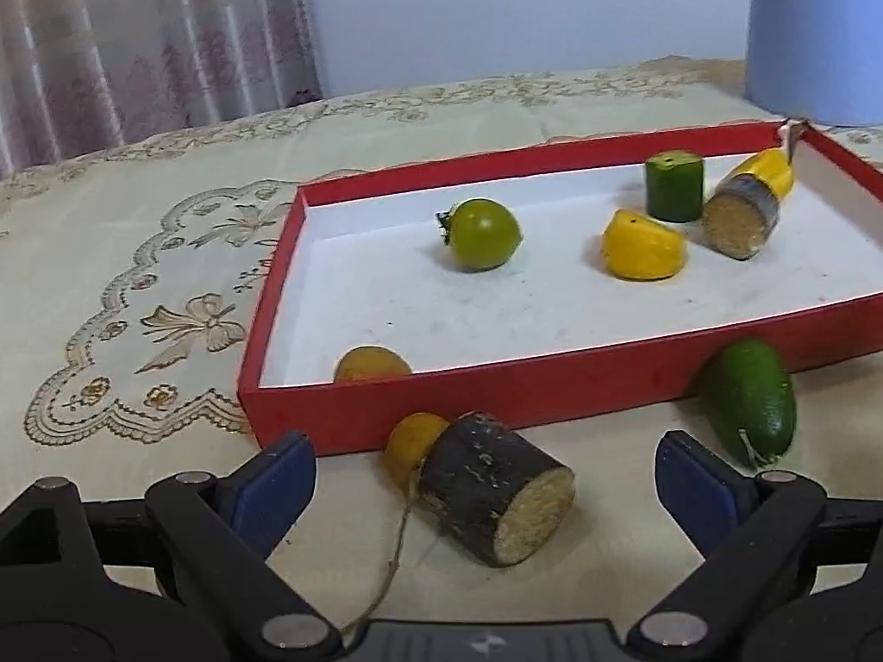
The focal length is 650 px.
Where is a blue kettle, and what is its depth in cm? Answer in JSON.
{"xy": [829, 45], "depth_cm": 46.2}
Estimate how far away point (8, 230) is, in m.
0.477
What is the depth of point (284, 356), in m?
0.267
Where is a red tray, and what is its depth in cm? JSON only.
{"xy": [513, 333], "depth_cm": 27.4}
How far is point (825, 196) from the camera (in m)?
0.353
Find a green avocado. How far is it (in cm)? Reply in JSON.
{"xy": [742, 388], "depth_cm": 19.8}
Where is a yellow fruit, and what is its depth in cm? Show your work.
Pixel: (637, 247)
Opposite edges: (604, 234), (680, 269)
Size in pixels = sqrt((680 - 604)**2 + (269 - 234)**2) = 84 px
True size ~ 4.0 cm
Depth = focal length * true size / size in pixels = 650 * 4.0 / 84 = 31.0 cm
